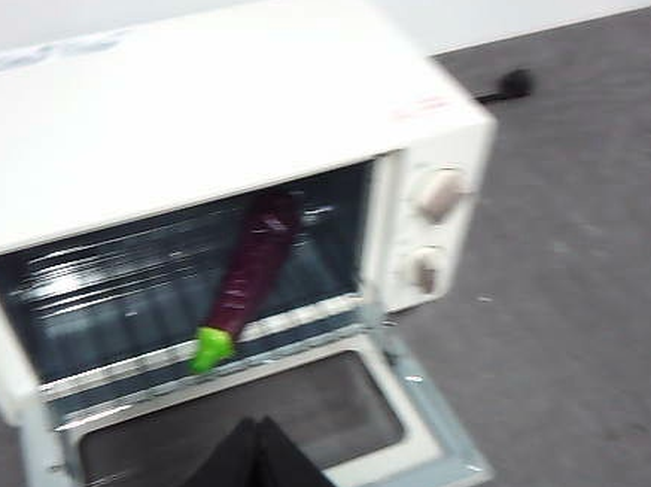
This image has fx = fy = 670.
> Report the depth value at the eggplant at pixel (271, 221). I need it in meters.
0.493 m.
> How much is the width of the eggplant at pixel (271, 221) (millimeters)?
34 mm.
